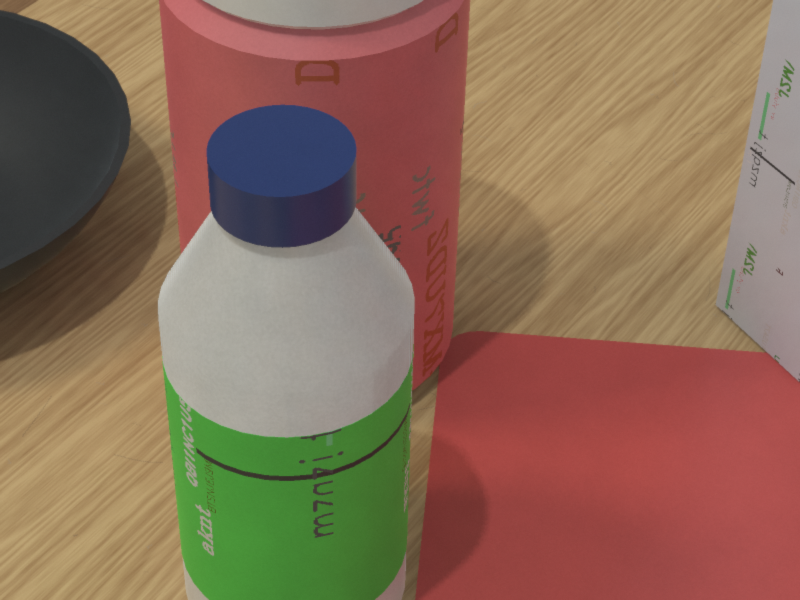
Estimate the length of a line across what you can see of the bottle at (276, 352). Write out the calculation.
Real span: about 5.3 cm
Endpoints: (162, 352), (412, 352)
Span in pixels = 412 - 162 = 250 px
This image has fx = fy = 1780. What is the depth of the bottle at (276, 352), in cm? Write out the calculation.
Depth = focal length * real span / span in pixels = 1780 * 5.3 / 250 = 37.7 cm
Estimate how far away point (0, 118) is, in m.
0.563
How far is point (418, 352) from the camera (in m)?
0.477
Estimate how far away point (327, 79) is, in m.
0.403
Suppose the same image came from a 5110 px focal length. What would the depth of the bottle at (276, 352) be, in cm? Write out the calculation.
Depth = focal length * real span / span in pixels = 5110 * 5.3 / 250 = 108.3 cm
